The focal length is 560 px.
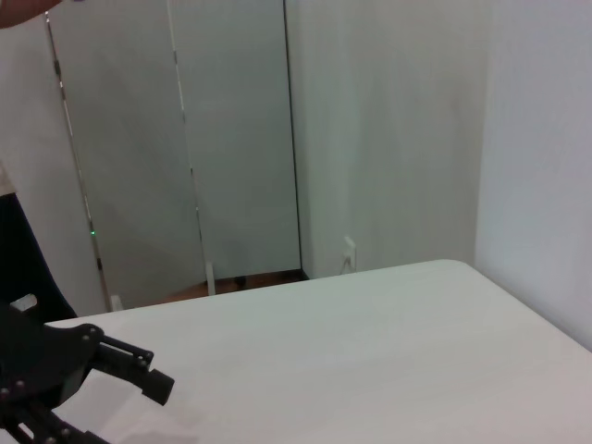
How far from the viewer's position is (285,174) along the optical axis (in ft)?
5.996

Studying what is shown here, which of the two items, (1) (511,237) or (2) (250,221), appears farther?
(2) (250,221)

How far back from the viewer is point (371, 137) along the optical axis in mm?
1097

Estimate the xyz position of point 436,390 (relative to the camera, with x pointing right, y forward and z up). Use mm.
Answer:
(115, 486, -144)

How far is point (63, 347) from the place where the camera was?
1.038ft

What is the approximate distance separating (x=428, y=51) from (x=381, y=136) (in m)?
0.232

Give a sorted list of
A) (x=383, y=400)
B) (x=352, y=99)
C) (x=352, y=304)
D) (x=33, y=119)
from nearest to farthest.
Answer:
(x=383, y=400)
(x=352, y=304)
(x=352, y=99)
(x=33, y=119)

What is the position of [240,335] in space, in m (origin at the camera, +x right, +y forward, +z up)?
(-0.064, 0.579, -0.115)

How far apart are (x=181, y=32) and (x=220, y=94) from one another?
203mm

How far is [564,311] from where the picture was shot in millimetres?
582

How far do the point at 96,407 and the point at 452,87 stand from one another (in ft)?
1.933

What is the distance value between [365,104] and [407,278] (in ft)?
1.677

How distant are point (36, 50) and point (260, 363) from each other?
1.292m

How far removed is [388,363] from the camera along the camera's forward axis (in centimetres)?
52.4

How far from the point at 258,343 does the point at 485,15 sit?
1.531ft

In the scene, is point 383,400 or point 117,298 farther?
point 117,298

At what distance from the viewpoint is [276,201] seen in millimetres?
1855

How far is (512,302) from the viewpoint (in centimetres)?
62.8

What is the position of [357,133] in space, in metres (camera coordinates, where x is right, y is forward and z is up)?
(0.116, 1.174, 0.189)

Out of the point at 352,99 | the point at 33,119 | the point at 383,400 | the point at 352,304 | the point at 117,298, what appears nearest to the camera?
the point at 383,400

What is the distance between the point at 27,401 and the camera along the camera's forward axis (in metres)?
0.289

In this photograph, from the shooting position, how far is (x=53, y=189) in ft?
5.073

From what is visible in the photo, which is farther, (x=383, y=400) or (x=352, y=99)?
(x=352, y=99)
